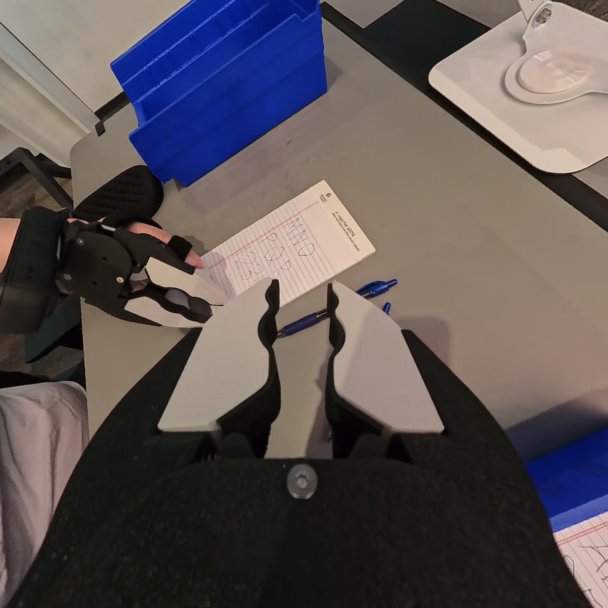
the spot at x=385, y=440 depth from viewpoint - 6 cm
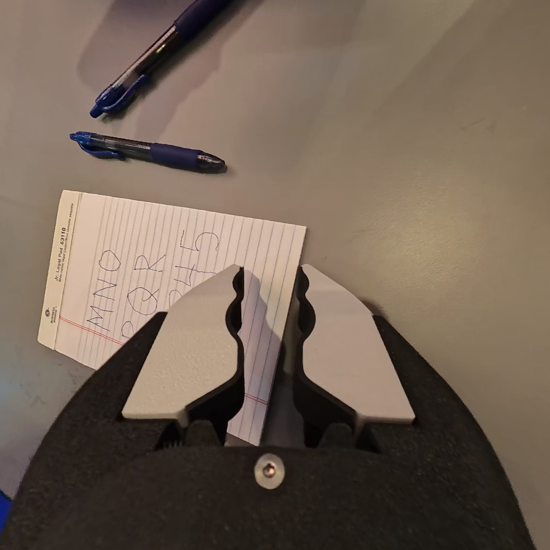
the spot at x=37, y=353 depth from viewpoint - 22 cm
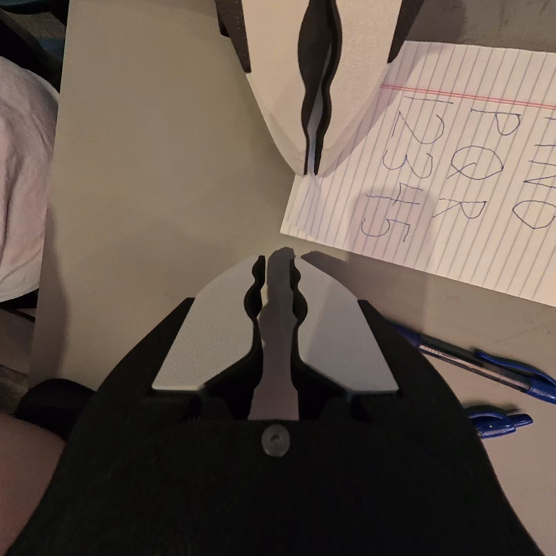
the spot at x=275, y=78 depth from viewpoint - 10 cm
